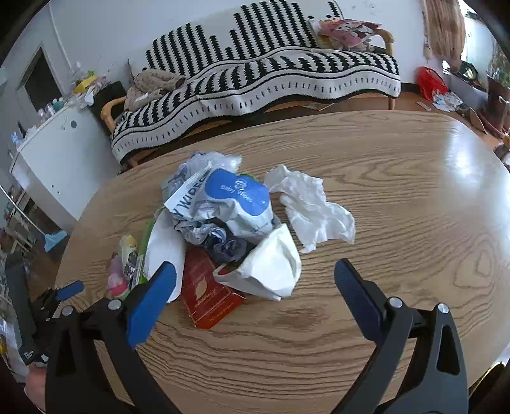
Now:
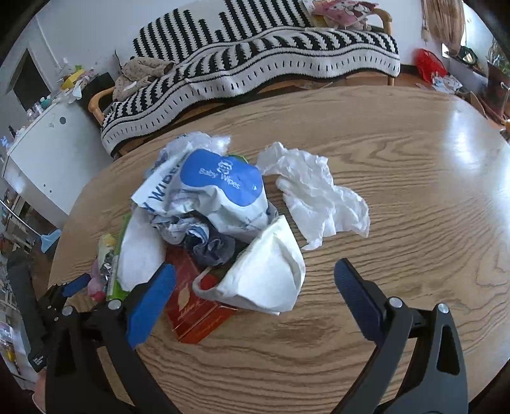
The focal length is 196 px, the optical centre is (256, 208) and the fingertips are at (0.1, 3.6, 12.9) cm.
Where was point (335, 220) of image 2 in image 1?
[327, 230]
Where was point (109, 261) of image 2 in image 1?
[133, 259]
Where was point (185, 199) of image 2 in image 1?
[209, 208]
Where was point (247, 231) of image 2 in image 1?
[256, 236]
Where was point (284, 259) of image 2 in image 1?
[285, 256]
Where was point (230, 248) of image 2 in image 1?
[242, 248]
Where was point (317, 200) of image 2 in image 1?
[313, 213]
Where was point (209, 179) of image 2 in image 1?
[228, 194]
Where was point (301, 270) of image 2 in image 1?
[298, 266]
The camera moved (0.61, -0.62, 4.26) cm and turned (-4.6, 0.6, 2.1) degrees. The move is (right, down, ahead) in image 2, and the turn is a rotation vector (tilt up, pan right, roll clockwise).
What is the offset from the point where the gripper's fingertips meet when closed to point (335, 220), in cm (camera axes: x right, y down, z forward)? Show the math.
In image 1: (327, 230)
Lens distortion: too large to triangulate
Estimated depth ≈ 16.1 cm
Right of the camera ≈ 6.9 cm
Down from the camera ≈ 1.1 cm
From the fingertips = (right, down, depth) - fingertips = (6.9, 1.1, 16.1) - (0.1, 3.6, 12.9) = (6.8, -2.5, 3.2) cm
Would the fingertips close on that exact spot? no
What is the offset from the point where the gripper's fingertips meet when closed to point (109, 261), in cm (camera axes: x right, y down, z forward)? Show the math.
In image 1: (133, 259)
Lens distortion: too large to triangulate
Estimated depth ≈ 17.2 cm
Right of the camera ≈ -16.8 cm
Down from the camera ≈ 6.1 cm
From the fingertips = (right, down, depth) - fingertips = (-16.8, 6.1, 17.2) - (0.1, 3.6, 12.9) = (-16.9, 2.5, 4.3) cm
Would the fingertips close on that exact spot? no
